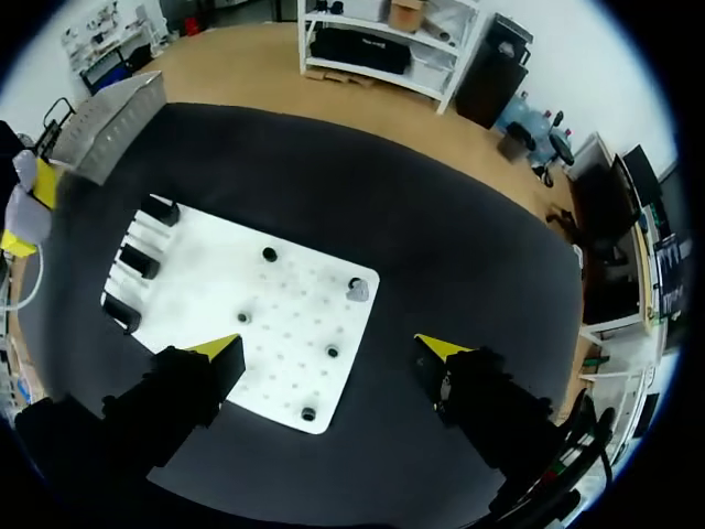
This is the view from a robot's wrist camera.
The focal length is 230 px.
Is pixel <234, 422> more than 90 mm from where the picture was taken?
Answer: Yes
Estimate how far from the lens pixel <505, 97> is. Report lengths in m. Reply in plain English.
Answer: Pixel <505, 97> has a depth from the camera of 1.085 m.
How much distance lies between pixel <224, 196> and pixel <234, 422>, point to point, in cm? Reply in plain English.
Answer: The real-world distance between pixel <224, 196> and pixel <234, 422> is approximately 23.6 cm.
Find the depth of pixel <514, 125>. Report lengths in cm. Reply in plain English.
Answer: Relative to the camera, pixel <514, 125> sits at a depth of 112.5 cm.
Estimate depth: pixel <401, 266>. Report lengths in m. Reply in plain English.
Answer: From the lens, pixel <401, 266> is about 0.222 m away.
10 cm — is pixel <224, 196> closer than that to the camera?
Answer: No
